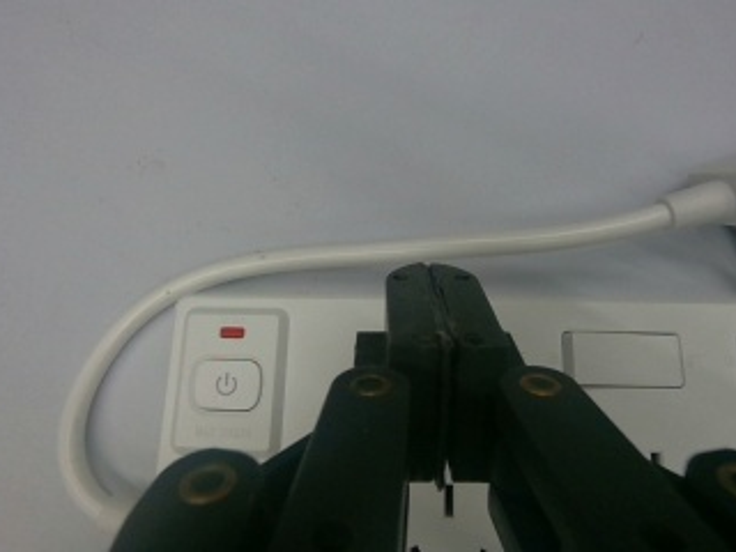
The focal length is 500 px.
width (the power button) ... 18 millimetres
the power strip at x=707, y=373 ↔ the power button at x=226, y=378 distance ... 118 millimetres
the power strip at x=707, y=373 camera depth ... 119 millimetres
